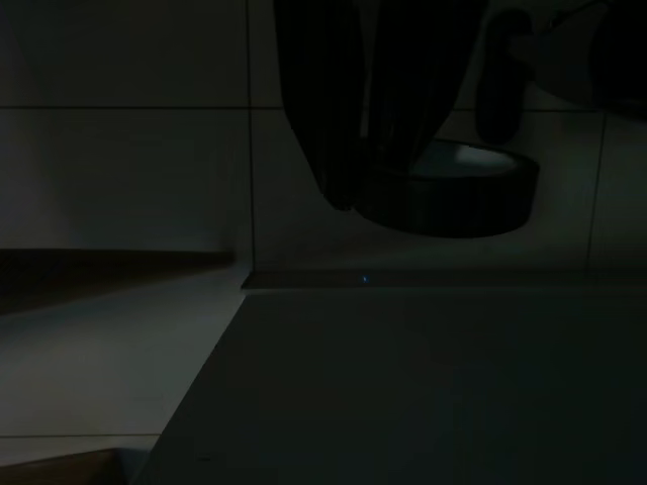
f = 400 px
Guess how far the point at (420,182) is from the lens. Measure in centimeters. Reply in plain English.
It's about 7.6cm away.
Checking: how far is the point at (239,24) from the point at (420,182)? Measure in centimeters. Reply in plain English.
About 67.0cm, straight-line.
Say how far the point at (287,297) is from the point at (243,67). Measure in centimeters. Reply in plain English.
I'd say 37.9cm.
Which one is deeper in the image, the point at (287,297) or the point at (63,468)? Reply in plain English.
The point at (63,468) sits farther back.
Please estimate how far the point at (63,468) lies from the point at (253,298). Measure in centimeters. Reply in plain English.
Looks like 59.8cm.
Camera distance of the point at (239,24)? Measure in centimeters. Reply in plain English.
That's 63.1cm.
